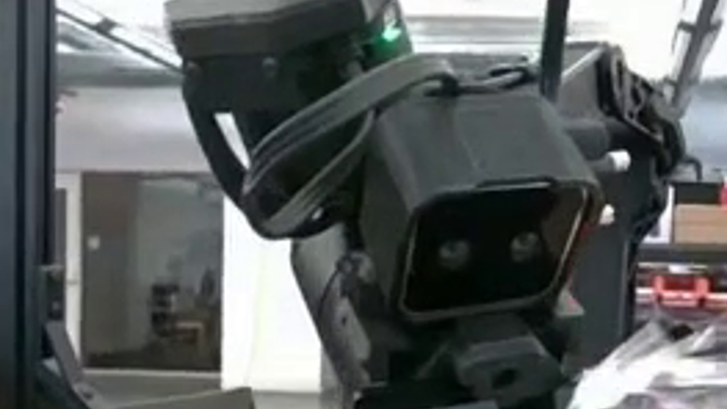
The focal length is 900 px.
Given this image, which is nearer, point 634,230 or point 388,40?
point 388,40

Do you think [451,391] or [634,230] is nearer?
[451,391]

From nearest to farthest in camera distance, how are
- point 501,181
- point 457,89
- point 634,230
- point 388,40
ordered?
point 501,181
point 457,89
point 388,40
point 634,230

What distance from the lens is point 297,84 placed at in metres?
0.25

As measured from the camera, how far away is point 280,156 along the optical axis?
0.819 ft

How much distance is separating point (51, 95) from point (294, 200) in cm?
41.0

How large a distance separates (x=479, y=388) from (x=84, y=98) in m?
5.49

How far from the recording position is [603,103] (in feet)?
1.66

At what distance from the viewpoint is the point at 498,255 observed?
0.22 meters

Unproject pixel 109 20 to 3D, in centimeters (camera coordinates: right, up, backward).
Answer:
(-125.5, 91.7, -503.4)

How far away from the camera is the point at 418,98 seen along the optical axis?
22.9 centimetres

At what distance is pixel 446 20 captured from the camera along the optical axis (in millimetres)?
4760

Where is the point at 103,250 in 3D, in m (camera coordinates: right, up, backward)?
(-1.391, -0.271, -5.274)

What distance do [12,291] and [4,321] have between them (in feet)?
0.06

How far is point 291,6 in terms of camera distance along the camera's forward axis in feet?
0.80

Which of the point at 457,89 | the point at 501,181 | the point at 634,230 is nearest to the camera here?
the point at 501,181

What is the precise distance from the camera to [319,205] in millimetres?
254

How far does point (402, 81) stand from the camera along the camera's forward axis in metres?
0.23

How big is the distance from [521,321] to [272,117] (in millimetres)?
88

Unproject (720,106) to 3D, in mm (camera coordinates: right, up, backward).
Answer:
(1974, 560, -4771)

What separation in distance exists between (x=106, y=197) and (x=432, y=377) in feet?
17.32

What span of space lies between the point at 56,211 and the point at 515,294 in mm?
459
